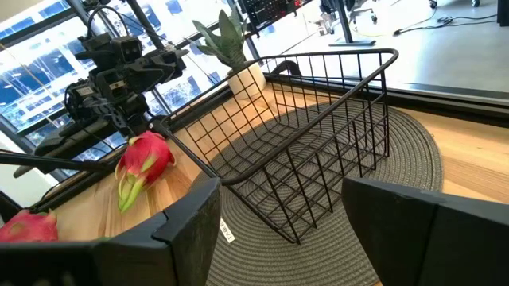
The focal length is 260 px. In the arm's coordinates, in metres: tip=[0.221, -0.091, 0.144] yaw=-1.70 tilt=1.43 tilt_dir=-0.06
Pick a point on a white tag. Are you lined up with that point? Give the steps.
White tag: pixel (228, 235)
Going straight down, the gripper lands: below the image
Offset right in the image ≈ -0.125 m
Offset up in the image ≈ 0.143 m
Image right, in the arm's axes = (cos(yaw), sin(yaw)) = (cos(-1.70), sin(-1.70)) = (-0.129, -0.992)
Image up, in the arm's axes = (-sin(yaw), cos(yaw)) = (0.992, -0.129)
Move = offset right * image right + offset up * image up = -0.125 * (-0.129, -0.992) + 0.143 * (0.992, -0.129) = (0.158, 0.106) m
New position = tip + move = (0.221, -0.091) + (0.158, 0.106) = (0.379, 0.015) m
Distance to move = sqrt(0.158^2 + 0.106^2) = 0.190 m
Lined up (within 0.02 m)? 0.190 >= 0.02, so no
